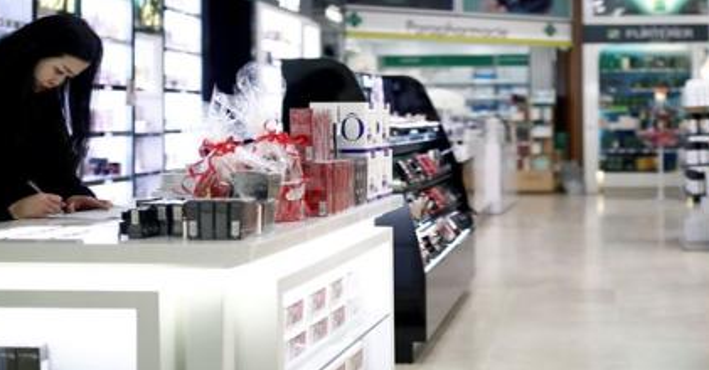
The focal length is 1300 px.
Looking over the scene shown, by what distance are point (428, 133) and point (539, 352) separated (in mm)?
2148

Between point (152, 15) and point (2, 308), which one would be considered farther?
point (152, 15)

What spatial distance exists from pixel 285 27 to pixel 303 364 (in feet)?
28.7

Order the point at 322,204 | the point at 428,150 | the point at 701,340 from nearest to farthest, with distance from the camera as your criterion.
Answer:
the point at 322,204, the point at 701,340, the point at 428,150

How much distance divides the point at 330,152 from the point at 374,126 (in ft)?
1.01

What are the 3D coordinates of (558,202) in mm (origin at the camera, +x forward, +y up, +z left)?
(18358, -251, -2882)

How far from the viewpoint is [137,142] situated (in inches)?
350

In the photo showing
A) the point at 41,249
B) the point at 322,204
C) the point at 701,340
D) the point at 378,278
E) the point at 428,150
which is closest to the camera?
the point at 41,249

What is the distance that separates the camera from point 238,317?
363 cm

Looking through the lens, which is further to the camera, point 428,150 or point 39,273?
point 428,150

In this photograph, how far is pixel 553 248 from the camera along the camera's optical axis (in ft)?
39.3

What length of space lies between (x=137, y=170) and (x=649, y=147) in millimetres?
13210

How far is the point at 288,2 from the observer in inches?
489

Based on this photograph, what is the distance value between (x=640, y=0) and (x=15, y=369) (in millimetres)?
18090

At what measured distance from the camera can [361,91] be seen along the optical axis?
610 cm

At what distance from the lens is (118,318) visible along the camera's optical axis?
3.61 metres

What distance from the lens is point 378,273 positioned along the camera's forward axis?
504cm

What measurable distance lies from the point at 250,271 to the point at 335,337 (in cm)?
92

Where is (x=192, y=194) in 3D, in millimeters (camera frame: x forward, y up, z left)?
(3780, -27, 465)

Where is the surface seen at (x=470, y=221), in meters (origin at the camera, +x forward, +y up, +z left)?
(9.10, -0.25, -0.81)

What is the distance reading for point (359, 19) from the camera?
61.4 feet

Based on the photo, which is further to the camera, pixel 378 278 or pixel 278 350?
pixel 378 278

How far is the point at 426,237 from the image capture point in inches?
290
